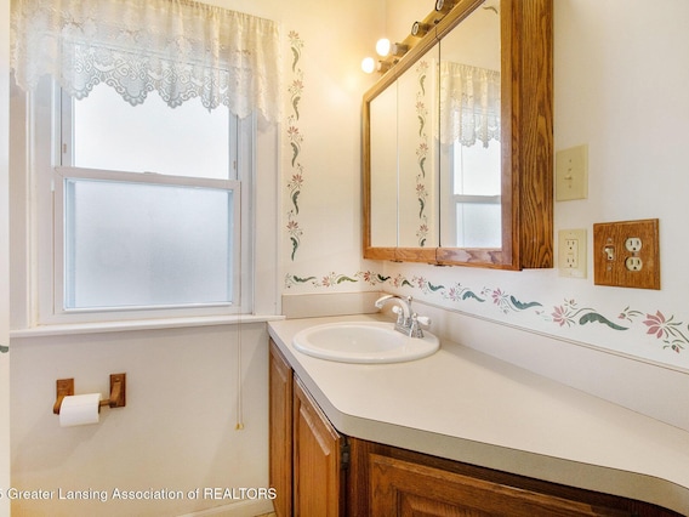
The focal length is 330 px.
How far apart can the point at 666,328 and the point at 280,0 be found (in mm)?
1875

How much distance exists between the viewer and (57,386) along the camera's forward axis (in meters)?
1.29

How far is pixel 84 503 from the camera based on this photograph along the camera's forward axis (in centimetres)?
133

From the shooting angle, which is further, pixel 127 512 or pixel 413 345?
pixel 127 512

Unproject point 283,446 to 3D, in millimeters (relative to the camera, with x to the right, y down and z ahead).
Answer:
(-224, 695, 1241)

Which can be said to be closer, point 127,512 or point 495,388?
point 495,388

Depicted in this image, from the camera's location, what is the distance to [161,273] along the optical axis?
149 centimetres

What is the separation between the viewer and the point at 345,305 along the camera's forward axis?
66.2 inches

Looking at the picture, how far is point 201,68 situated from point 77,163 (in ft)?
2.07

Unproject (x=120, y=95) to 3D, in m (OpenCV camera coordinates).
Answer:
(-0.88, -0.64, 1.35)

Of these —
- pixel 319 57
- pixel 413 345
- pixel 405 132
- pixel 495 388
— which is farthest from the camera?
pixel 319 57

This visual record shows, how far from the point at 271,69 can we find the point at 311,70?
0.22 metres

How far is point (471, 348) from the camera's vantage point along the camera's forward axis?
1130 mm

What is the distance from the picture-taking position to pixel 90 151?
4.58 ft

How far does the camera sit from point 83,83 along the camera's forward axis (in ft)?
4.14

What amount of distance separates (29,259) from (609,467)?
1790 millimetres

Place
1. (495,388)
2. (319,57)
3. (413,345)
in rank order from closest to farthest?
(495,388) → (413,345) → (319,57)

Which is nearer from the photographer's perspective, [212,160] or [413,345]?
[413,345]

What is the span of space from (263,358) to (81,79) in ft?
4.26

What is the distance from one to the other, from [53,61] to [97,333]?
100 cm

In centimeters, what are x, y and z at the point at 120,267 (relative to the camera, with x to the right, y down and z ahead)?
(-94, 4, 144)

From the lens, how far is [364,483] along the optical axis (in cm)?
70

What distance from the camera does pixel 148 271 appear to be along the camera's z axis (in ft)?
4.85
